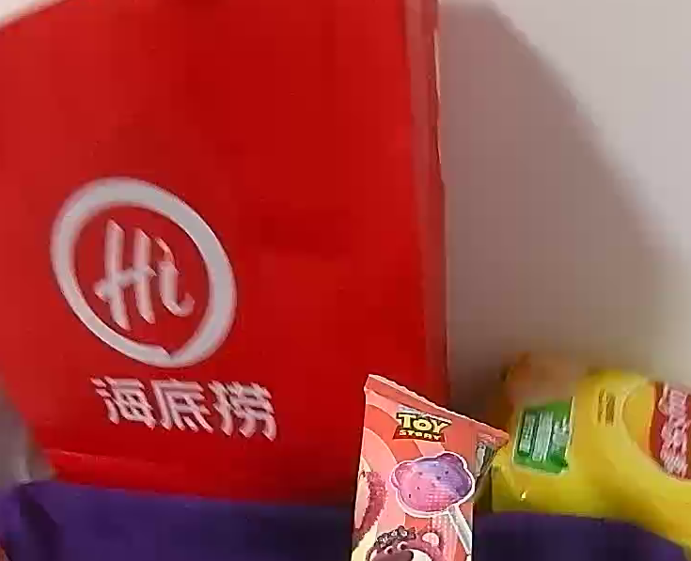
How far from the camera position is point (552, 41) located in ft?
0.836

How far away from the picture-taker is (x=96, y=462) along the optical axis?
0.287 meters

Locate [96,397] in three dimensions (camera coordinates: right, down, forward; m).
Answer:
(-0.123, 0.051, 0.263)

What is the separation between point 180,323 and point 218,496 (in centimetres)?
10.0

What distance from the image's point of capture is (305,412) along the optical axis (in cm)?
23.3

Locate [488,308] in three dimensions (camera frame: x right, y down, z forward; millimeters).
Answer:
(81, 15, 326)

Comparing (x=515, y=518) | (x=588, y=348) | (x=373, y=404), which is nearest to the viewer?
(x=373, y=404)

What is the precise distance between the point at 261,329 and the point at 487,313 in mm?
155

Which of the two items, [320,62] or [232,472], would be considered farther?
[232,472]

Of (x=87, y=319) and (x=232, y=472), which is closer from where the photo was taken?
(x=87, y=319)

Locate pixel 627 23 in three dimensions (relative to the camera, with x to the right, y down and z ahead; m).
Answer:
(0.128, -0.134, 0.241)

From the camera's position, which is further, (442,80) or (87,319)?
(442,80)

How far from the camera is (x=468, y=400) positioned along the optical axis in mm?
346

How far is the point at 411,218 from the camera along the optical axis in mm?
183

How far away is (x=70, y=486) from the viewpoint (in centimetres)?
28.4

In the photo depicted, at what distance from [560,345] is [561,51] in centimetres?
17.0

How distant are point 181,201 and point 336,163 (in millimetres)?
58

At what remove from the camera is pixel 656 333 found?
1.018 ft

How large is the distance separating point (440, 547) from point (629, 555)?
163 mm

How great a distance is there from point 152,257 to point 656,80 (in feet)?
0.803

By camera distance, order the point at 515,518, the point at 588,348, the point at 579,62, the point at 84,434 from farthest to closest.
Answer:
the point at 588,348
the point at 84,434
the point at 579,62
the point at 515,518

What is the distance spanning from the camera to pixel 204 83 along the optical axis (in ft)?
0.574

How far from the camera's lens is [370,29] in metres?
0.156
